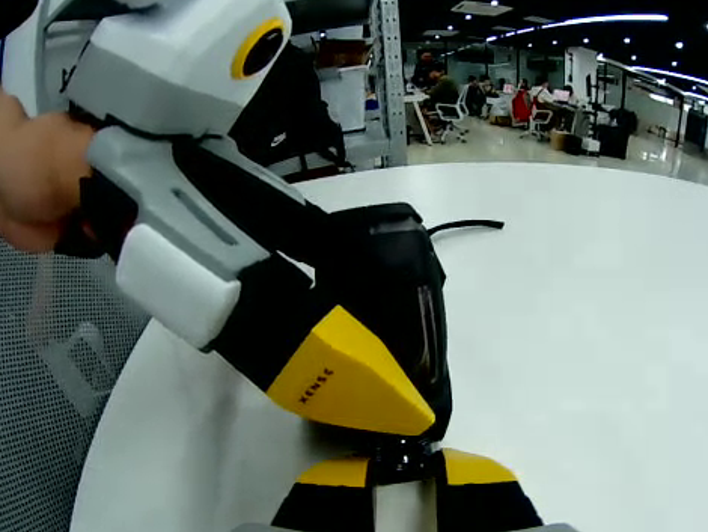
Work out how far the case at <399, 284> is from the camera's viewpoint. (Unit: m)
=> 0.104 m
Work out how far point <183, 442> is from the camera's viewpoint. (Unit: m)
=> 0.138 m
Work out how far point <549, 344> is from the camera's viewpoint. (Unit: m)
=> 0.155 m
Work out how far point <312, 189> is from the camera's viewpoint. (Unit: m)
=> 0.464 m
